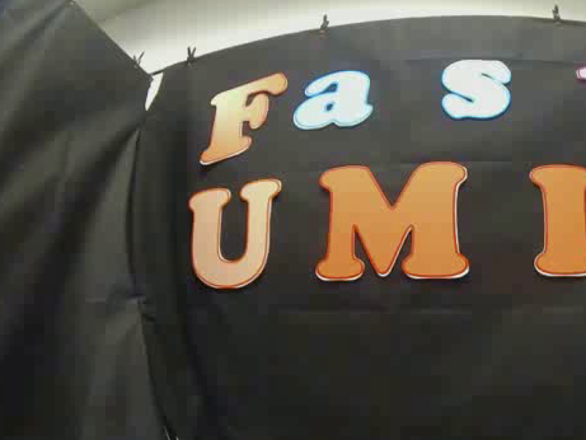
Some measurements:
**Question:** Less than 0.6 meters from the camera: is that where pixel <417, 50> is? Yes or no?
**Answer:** no

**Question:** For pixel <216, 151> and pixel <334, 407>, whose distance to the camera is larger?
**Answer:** The farther one is pixel <216, 151>.

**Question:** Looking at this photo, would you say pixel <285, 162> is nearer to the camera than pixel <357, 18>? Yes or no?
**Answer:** yes

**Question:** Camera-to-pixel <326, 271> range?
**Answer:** 1.25 meters or so.

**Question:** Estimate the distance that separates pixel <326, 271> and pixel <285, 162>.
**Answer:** About 0.48 meters, straight-line.

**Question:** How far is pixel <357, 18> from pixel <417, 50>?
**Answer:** About 0.48 meters.

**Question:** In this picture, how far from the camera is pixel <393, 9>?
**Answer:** Somewhere near 1.70 meters.

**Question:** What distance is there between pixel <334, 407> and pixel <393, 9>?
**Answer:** About 1.87 meters apart.

